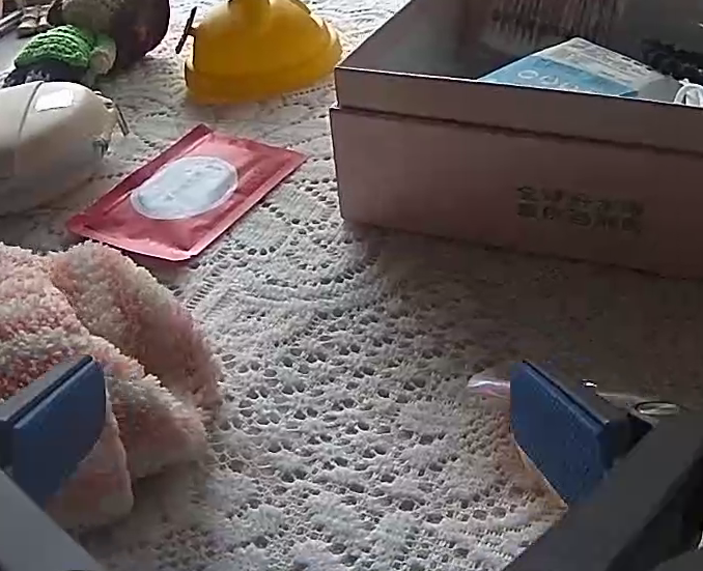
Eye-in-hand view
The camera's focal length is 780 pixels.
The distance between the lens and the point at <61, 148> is 34.2 centimetres.
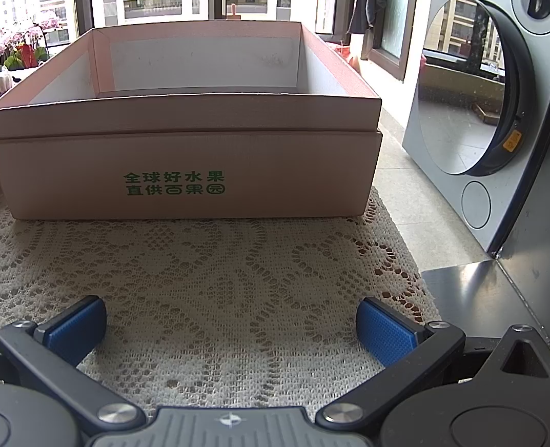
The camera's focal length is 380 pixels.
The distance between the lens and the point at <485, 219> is 96.2 centimetres.
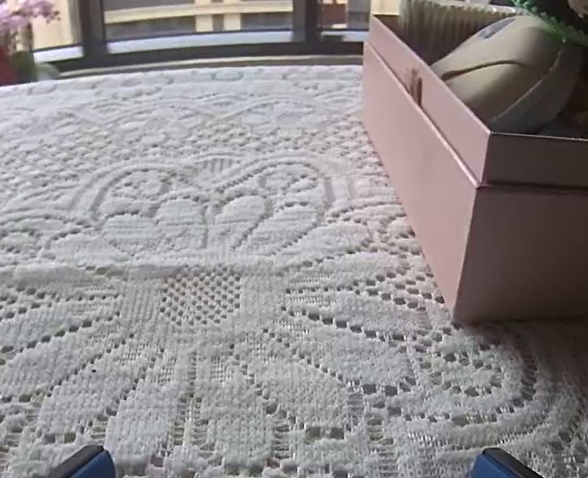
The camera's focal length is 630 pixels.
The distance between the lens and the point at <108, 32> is 187.1 centimetres.
